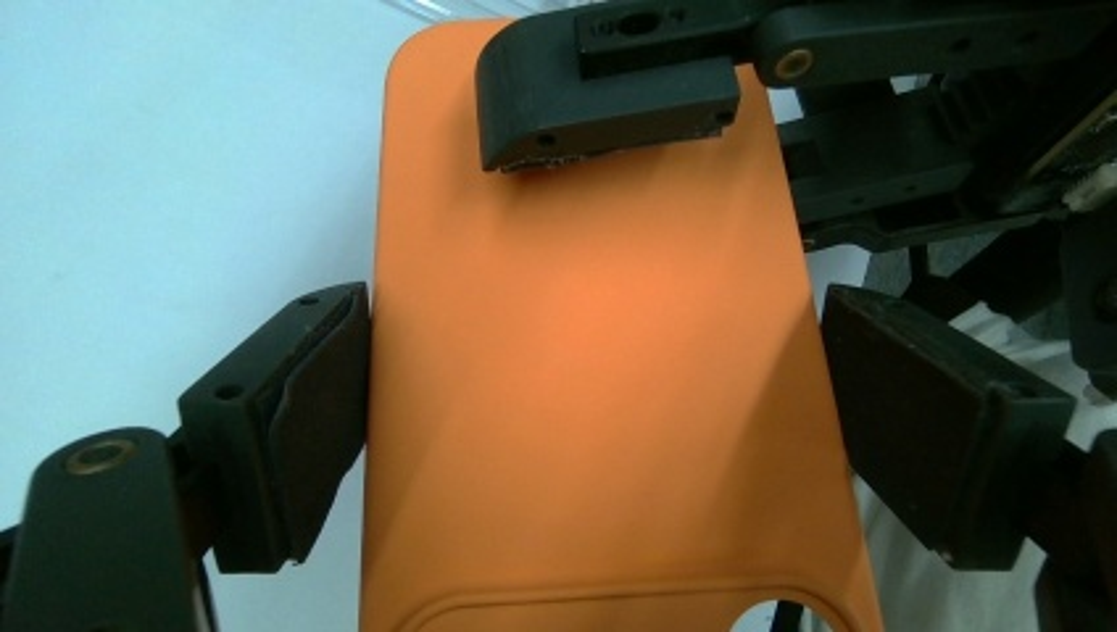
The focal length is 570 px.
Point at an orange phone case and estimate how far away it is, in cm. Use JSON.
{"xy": [607, 491], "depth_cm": 8.0}
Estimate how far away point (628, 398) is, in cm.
8.4
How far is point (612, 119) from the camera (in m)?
0.090
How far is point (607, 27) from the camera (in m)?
0.088
